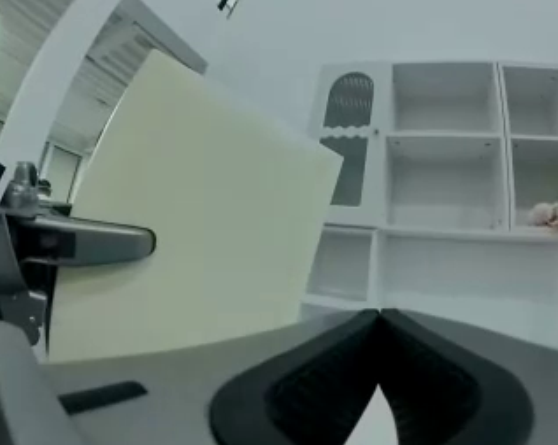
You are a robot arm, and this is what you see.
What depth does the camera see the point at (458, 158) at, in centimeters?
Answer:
80.4cm
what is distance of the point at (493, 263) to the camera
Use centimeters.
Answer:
73.9cm
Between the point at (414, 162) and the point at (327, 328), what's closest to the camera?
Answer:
The point at (327, 328)
